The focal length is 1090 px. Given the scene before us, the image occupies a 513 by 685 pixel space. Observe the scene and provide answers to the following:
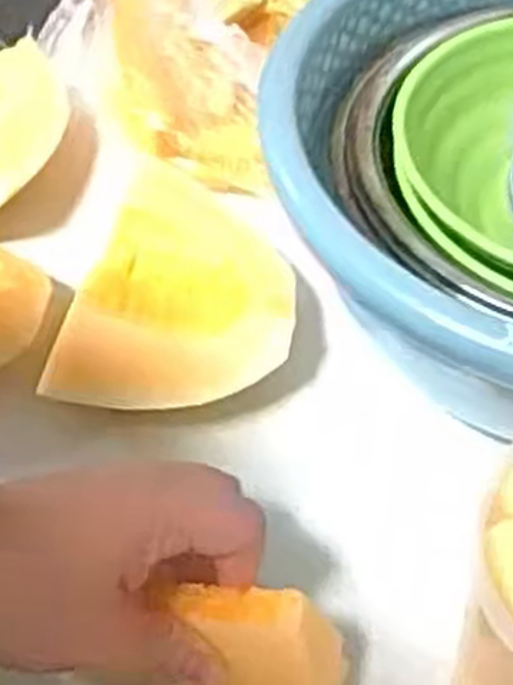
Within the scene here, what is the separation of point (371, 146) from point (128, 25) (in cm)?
21.4

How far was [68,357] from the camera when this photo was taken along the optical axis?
507 millimetres

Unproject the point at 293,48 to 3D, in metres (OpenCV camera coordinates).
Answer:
(0.017, -0.136, 0.496)

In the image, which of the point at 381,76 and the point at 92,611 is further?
the point at 381,76

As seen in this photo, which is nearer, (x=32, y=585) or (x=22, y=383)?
(x=32, y=585)

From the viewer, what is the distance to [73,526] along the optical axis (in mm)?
382

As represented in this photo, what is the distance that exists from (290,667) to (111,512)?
93mm

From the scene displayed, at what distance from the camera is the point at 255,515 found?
42.0 cm

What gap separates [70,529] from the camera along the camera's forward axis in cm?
38.2

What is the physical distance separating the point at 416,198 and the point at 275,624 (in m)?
0.202

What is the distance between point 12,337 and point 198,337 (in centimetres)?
9.4

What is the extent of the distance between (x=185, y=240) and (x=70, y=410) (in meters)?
0.099

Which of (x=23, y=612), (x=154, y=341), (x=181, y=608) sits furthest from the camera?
(x=154, y=341)

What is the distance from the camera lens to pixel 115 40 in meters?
0.658

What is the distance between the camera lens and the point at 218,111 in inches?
25.63

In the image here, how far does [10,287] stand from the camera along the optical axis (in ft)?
1.776

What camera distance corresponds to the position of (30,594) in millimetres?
372

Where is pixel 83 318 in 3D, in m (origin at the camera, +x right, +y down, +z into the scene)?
(-0.079, -0.011, 0.511)

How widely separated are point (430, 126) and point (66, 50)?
0.765ft

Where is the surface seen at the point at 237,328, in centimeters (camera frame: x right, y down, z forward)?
(-0.9, -0.7, 51.5)

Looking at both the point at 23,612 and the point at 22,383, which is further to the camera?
the point at 22,383

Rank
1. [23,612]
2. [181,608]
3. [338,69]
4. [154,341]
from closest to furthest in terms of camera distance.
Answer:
[23,612] → [181,608] → [154,341] → [338,69]

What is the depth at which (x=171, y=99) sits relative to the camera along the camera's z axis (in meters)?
0.624
